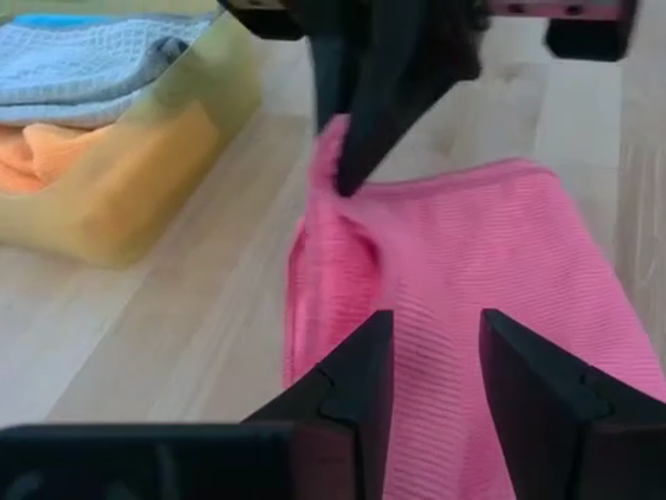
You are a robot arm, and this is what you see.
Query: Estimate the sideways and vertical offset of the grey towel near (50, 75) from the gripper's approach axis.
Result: 20.5 cm left / 6.5 cm up
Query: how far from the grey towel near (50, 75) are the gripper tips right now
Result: about 27.4 cm
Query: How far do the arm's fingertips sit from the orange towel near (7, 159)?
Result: about 26.5 cm
